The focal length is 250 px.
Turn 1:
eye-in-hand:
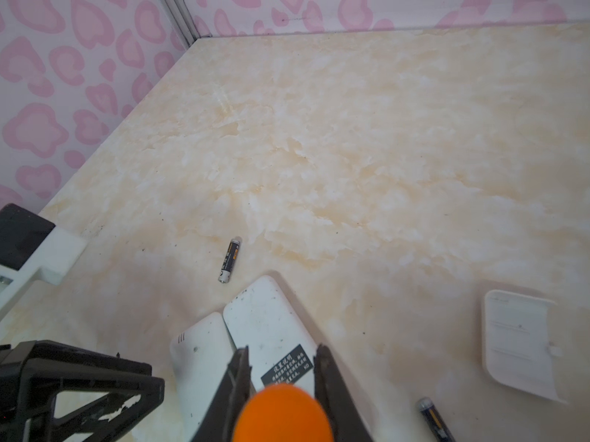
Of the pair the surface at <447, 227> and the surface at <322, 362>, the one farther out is the surface at <447, 227>.
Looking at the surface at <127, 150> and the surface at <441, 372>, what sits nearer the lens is the surface at <441, 372>.
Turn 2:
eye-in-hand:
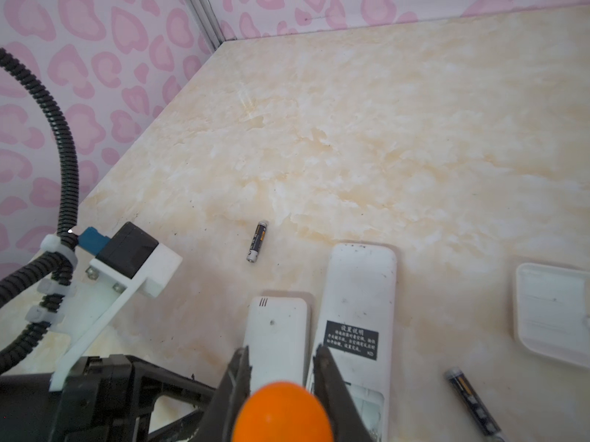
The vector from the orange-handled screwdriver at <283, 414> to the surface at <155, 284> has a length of 129 mm.
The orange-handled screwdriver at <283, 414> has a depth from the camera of 60 mm.
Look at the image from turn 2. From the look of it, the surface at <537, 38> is 293 mm from the camera.
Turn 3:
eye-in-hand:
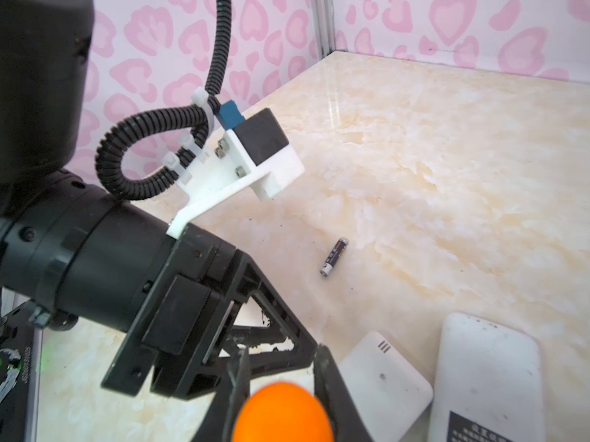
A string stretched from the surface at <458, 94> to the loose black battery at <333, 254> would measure 317 mm.
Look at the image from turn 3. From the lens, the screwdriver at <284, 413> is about 62 mm away.
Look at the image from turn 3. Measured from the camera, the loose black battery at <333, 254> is 257 mm away.
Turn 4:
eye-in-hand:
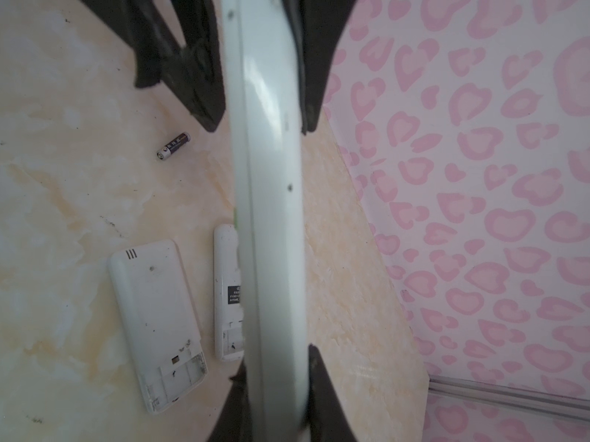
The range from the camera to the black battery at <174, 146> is 251 mm.
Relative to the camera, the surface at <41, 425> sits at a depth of 149 mm.
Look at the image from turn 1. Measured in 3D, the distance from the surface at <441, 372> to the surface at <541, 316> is 75 mm.
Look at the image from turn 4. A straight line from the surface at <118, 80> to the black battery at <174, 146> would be 75 mm long.
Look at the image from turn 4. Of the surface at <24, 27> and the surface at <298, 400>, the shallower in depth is the surface at <298, 400>.
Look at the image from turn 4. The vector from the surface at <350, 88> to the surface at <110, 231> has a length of 519 mm.
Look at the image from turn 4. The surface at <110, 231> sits 199 mm from the camera.
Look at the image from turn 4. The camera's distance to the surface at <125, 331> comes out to 193 mm.
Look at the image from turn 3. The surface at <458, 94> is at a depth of 385 mm.
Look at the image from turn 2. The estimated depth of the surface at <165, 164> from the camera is 402 mm.
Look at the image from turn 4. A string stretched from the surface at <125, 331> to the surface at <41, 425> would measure 64 mm.
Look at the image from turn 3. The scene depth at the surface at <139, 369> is 89 mm.
